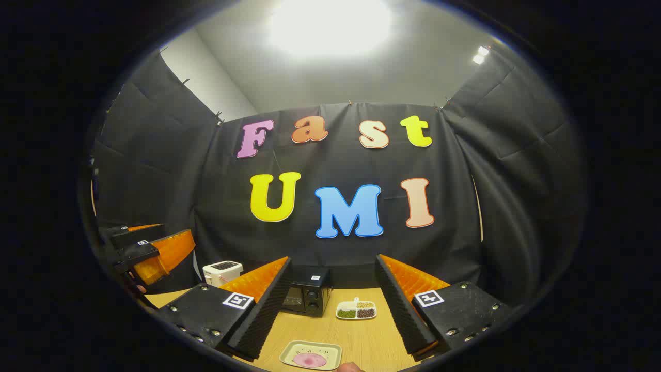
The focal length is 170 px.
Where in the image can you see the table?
(356, 336)

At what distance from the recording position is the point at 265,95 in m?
2.190

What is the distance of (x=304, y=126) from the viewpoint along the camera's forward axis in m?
0.978

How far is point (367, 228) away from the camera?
747 millimetres

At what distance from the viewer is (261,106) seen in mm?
2430

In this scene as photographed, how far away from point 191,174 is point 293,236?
2.728ft

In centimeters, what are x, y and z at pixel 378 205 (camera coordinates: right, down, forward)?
(22.5, 8.7, 77.6)

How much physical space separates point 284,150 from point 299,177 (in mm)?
235

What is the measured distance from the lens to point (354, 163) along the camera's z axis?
0.854 metres

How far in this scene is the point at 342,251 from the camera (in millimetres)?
735

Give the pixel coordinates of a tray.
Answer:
(332,351)

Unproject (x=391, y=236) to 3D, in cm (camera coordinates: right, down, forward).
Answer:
(28.4, 25.5, 72.8)

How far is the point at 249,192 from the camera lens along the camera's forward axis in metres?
0.858

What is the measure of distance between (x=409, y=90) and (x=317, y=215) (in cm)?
259.8

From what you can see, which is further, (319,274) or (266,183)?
(266,183)

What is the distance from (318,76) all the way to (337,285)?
2.724 meters

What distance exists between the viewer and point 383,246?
0.720m

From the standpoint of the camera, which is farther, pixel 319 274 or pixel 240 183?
pixel 240 183

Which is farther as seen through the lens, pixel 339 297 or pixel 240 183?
pixel 240 183
